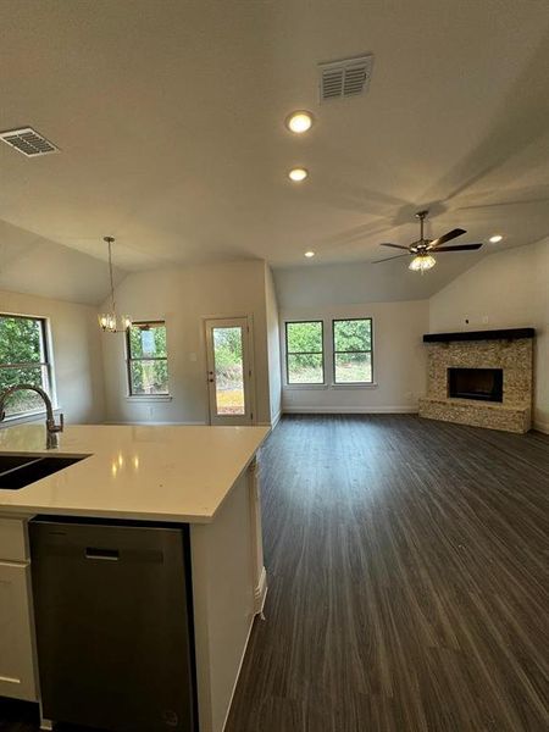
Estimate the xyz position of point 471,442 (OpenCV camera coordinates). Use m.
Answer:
(2.88, 1.12, 4.71)

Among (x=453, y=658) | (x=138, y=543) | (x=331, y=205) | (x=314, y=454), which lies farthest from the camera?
(x=314, y=454)

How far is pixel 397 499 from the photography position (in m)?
3.03

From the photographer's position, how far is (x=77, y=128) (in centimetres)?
215

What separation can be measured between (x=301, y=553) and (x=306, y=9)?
307 cm

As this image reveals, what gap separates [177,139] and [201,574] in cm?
263

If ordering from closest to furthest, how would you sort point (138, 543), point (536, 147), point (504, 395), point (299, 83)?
point (138, 543)
point (299, 83)
point (536, 147)
point (504, 395)

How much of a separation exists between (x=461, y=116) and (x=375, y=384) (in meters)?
5.17

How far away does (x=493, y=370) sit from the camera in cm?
579

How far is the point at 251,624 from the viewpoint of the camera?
1.71 m

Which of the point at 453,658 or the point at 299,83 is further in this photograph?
the point at 299,83

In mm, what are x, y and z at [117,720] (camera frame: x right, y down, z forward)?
(-574, 1298, 1180)

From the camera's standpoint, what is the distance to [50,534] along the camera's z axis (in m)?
1.14

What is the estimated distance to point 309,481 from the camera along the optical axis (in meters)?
3.53

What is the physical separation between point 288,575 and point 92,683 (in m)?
1.20

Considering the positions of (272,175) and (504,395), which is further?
(504,395)

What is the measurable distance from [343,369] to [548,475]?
3.95 meters

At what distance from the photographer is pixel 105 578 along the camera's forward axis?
1.12 metres

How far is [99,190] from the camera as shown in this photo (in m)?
2.99

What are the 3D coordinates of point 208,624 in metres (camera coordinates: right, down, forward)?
(-0.22, 0.87, 1.08)

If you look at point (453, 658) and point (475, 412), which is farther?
point (475, 412)

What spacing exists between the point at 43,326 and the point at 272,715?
5.70m

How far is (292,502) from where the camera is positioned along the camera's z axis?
3.06m
